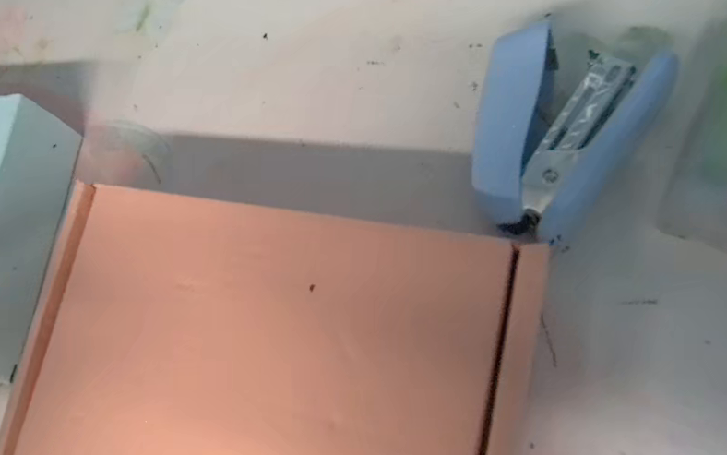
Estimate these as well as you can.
Out of pixel x=245, y=233 and pixel x=639, y=22, closest to the camera is pixel x=245, y=233.
Taking depth into account, pixel x=639, y=22 and pixel x=455, y=138 are 2.6 in apart.
Relative to the camera, pixel x=525, y=41 sits at a depth of 7.9 in.
Seen from the camera, pixel x=154, y=170 lies at a depth of 10.2 in.
Looking through the camera, pixel x=209, y=309 is about 7.3 in away.
